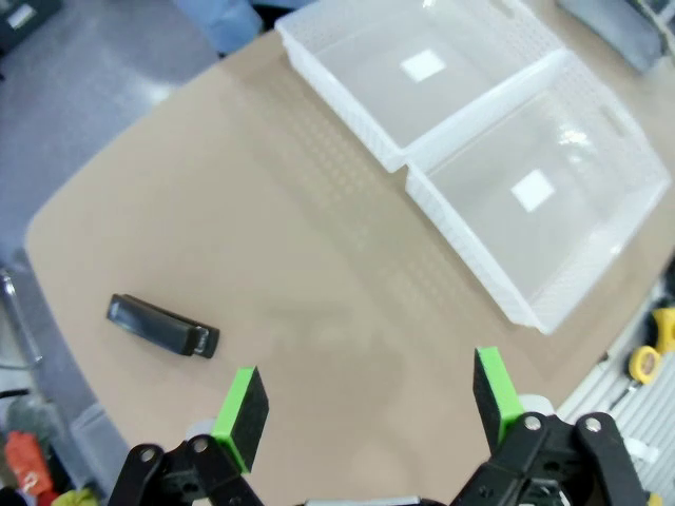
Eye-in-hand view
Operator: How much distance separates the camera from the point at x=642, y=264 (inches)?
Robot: 16 in, roughly.
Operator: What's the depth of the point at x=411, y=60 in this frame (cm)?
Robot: The camera is 44 cm from the point at x=411, y=60.
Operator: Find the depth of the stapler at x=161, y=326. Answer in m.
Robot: Estimated at 0.32 m.
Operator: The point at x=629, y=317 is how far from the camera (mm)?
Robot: Maybe 391 mm.
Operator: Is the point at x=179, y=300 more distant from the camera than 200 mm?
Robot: yes
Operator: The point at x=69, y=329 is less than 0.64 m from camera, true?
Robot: yes
